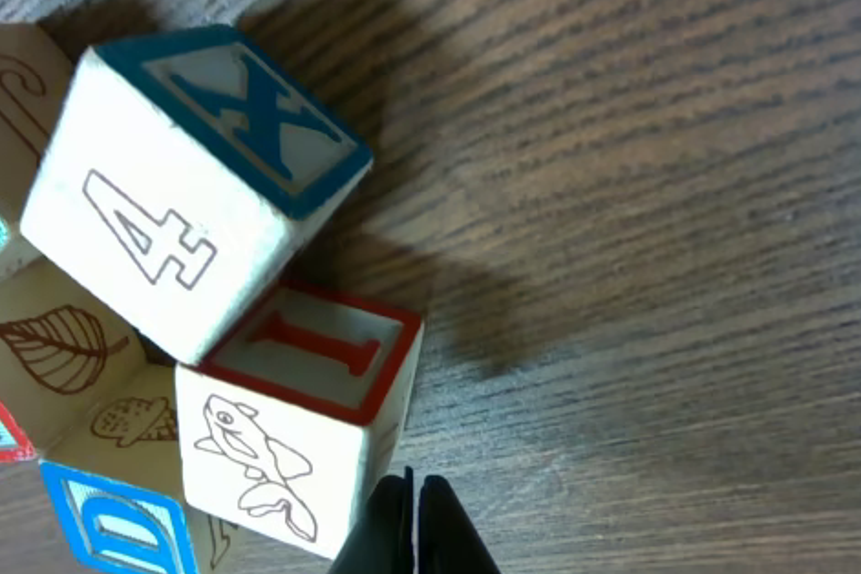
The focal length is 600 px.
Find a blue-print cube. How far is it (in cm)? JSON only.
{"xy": [141, 536], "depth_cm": 10.7}
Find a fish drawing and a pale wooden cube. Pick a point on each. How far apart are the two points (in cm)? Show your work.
Fish drawing: at (240, 441), depth ~ 8.6 cm
Pale wooden cube: at (203, 165), depth ~ 6.6 cm
Gap across the image ~ 3.6 cm
Depth gap = 8.6 - 6.6 = 2.0 cm
Distance = sqrt(gap across the image**2 + depth gap**2) = sqrt(3.6**2 + 2.0**2) = 4.1 cm
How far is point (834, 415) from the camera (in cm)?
9.2
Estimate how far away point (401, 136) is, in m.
0.089
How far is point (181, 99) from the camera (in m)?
0.068
